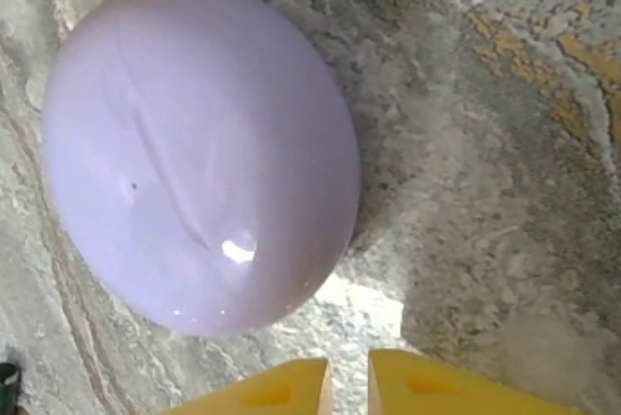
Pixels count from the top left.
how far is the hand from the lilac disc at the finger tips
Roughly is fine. 4 cm.
